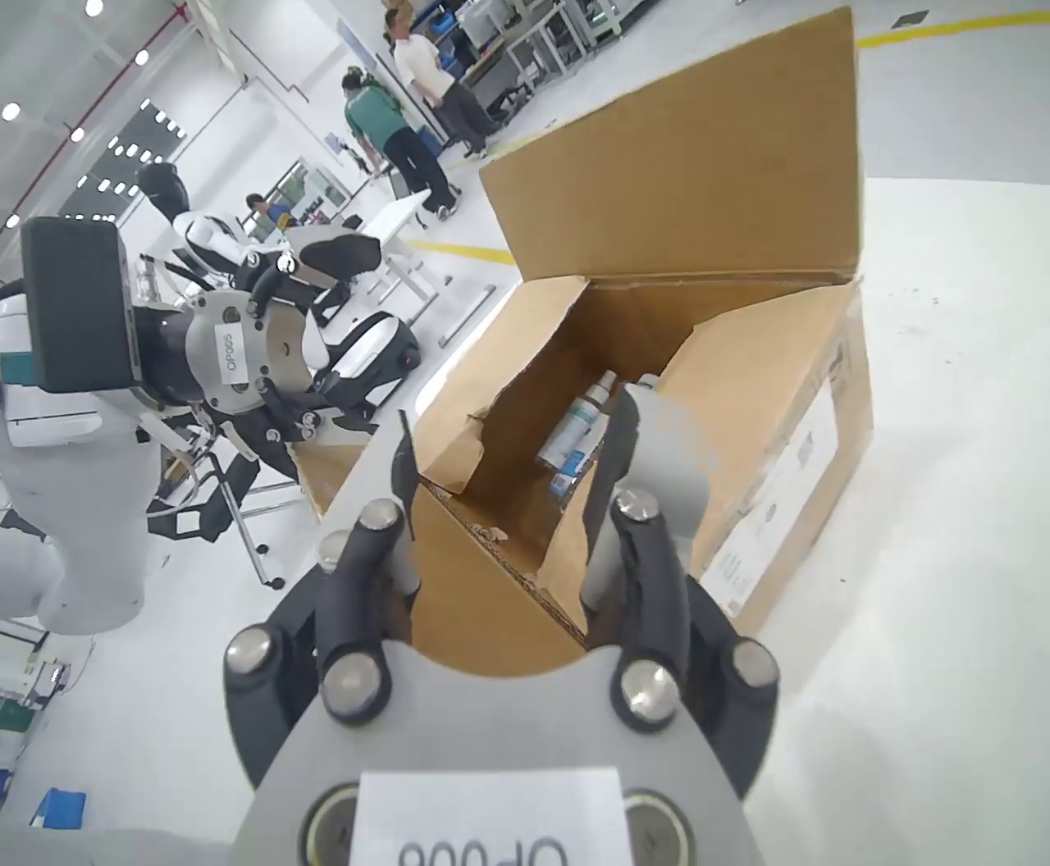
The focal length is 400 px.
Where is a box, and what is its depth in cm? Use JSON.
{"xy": [683, 233], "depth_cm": 24.9}
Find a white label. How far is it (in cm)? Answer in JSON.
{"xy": [534, 816], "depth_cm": 4.6}
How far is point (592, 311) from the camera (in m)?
0.38
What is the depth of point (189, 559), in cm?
302.8
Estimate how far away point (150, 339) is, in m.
0.23
